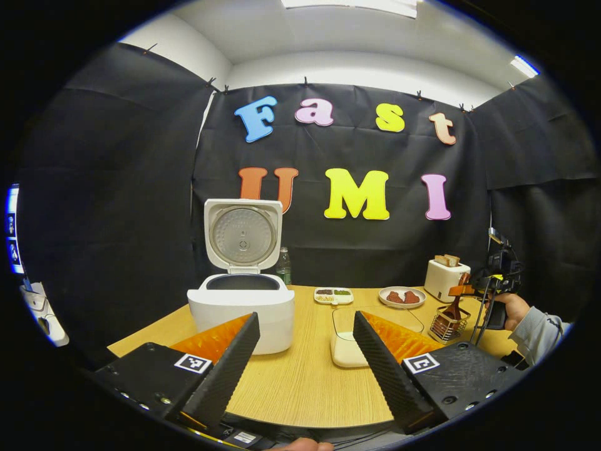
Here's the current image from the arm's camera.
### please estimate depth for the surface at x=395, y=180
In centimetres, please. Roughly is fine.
Around 93 cm.

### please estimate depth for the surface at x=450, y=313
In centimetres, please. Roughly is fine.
Around 35 cm.

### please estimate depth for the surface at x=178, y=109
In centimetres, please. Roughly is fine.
Around 79 cm.

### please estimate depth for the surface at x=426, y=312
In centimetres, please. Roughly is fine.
Around 54 cm.

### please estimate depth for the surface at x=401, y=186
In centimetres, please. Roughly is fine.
Around 93 cm.

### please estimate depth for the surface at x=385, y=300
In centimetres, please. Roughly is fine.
Around 65 cm.

